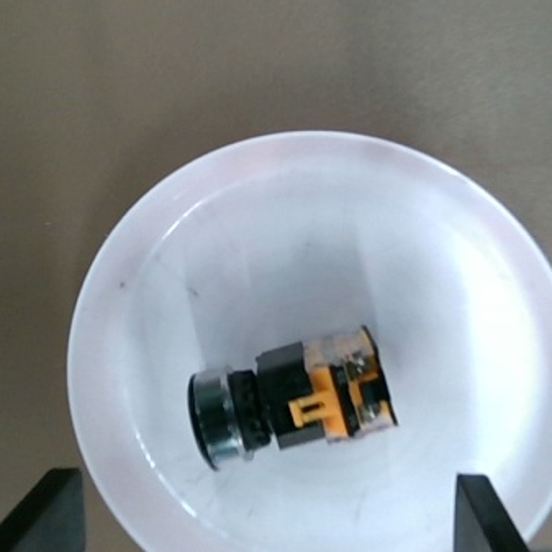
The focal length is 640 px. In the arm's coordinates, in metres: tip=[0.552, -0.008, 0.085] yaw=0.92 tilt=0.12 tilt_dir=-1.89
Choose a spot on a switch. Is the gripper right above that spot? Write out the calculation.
Switch: at (297, 402)
Going straight down, the gripper lands at: (299, 414)
Offset right in the image ≈ 0.000 m
Offset up in the image ≈ 0.005 m
Image right, in the arm's axes = (cos(yaw), sin(yaw)) = (cos(0.92), sin(0.92)) = (0.606, 0.796)
Image up, in the arm's axes = (-sin(yaw), cos(yaw)) = (-0.796, 0.606)
Move = offset right · image right + offset up · image up = 0.000 · (0.606, 0.796) + 0.005 · (-0.796, 0.606) = (-0.004, 0.003) m
Target = tip + move = (0.552, -0.008) + (-0.004, 0.003) = (0.548, -0.005) m
Distance to move = √((-0.004)² + 0.003²) = 0.005 m
Lined up (within 0.02 m)? 0.005 < 0.02, so yes
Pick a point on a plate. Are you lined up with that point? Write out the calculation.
Plate: at (280, 192)
Going straight down, the gripper lands at: (299, 414)
Offset right in the image ≈ -0.010 m
Offset up in the image ≈ 0.072 m
Image right, in the arm's axes = (cos(yaw), sin(yaw)) = (cos(0.92), sin(0.92)) = (0.606, 0.796)
Image up, in the arm's axes = (-sin(yaw), cos(yaw)) = (-0.796, 0.606)
Move = offset right · image right + offset up · image up = -0.010 · (0.606, 0.796) + 0.072 · (-0.796, 0.606) = (-0.063, 0.036) m
Target = tip + move = (0.552, -0.008) + (-0.063, 0.036) = (0.489, 0.028) m
Distance to move = √((-0.063)² + 0.036²) = 0.073 m
Lined up (within 0.02 m)? 0.073 ≥ 0.02, so no
